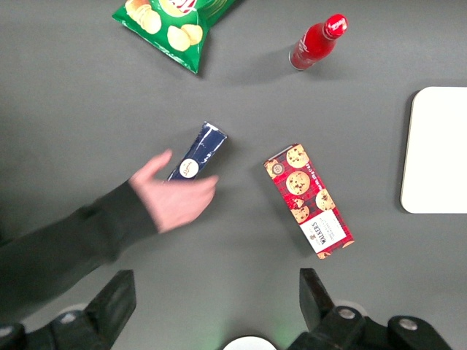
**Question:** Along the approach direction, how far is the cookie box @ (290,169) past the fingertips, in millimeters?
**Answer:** 333

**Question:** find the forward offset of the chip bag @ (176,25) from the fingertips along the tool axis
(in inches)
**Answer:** 12.1

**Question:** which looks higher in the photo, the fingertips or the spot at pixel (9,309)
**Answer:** the fingertips

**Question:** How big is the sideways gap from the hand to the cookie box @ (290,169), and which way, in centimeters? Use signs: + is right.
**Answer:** +11.0

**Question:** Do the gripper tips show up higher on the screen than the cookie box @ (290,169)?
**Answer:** no

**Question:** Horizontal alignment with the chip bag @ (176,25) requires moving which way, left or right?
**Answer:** left

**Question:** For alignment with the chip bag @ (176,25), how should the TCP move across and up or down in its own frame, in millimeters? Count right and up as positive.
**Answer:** (-76, +237)

